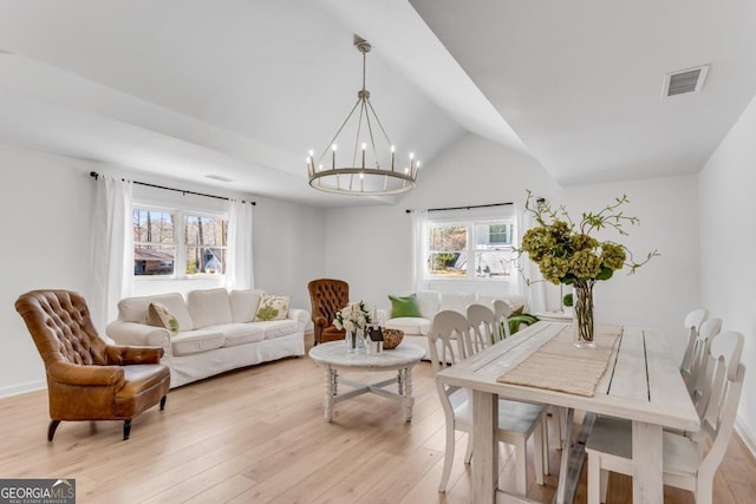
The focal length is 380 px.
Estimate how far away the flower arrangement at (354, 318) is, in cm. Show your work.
Endpoints: (332, 321), (372, 321)
Real size ≈ 35.2 cm
Size in pixels = 372 - 332 = 40 px
Depth = focal length × real size / size in pixels = 380 × 35.2 / 40 = 334.4 cm
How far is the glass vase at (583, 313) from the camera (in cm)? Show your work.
Endpoints: (584, 280), (583, 346)
Real size ≈ 37.0 cm
Size in pixels = √((584 - 583)² + (346 - 280)²) = 66 px
Depth = focal length × real size / size in pixels = 380 × 37.0 / 66 = 213.0 cm
